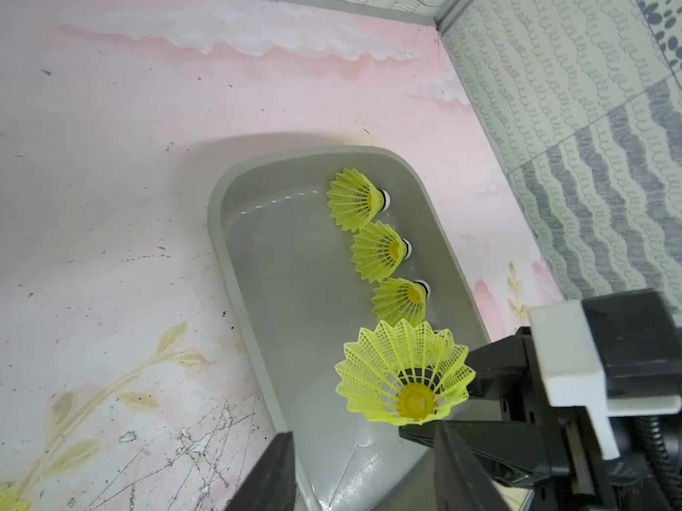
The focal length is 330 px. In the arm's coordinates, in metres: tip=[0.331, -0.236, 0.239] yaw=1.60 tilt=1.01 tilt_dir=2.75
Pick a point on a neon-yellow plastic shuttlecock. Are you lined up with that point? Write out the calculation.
Neon-yellow plastic shuttlecock: pixel (403, 372)
Going straight down, the gripper lands at: (217, 432)
Offset right in the picture ~ 0.068 m
Offset up in the picture ~ 0.031 m
Picture right, in the arm's axes = (cos(yaw), sin(yaw)) = (cos(1.60), sin(1.60)) = (-0.029, 1.000)
Picture up, in the arm's axes = (-sin(yaw), cos(yaw)) = (-1.000, -0.029)
Move = offset right * picture right + offset up * picture up = 0.068 * (-0.029, 1.000) + 0.031 * (-1.000, -0.029) = (-0.033, 0.067) m
Target = tip + move = (0.331, -0.236) + (-0.033, 0.067) = (0.298, -0.169) m
Distance to move = sqrt((-0.033)**2 + 0.067**2) = 0.075 m
Lined up (within 0.02 m)? 0.075 >= 0.02, so no
